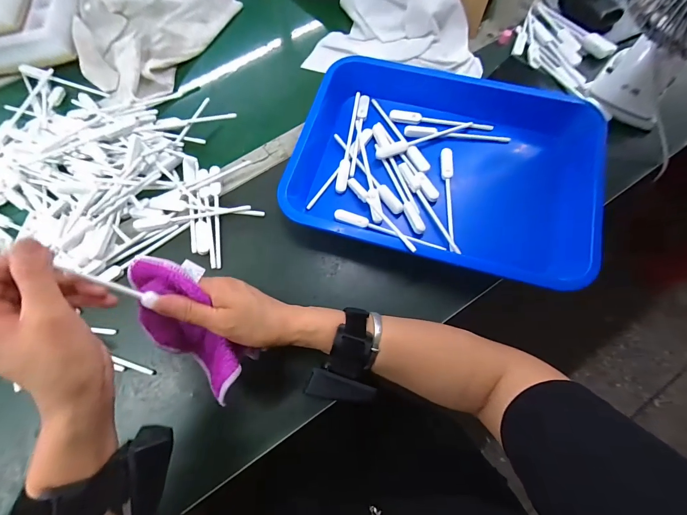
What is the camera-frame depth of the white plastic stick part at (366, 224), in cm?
41.3
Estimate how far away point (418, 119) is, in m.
0.46
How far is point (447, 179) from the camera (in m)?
0.41
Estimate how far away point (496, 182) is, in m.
0.40
